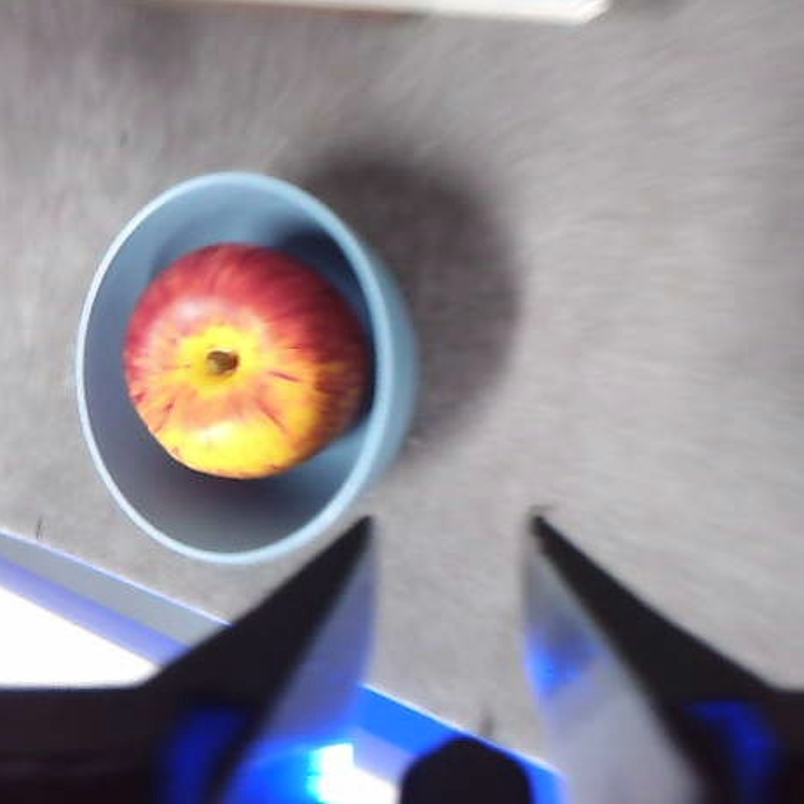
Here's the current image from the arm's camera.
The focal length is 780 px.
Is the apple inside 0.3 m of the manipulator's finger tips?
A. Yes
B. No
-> A
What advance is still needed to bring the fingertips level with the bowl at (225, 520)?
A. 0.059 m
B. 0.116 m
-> B
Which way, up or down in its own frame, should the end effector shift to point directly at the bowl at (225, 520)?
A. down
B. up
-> A
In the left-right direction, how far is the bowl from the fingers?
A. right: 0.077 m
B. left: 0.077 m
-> B
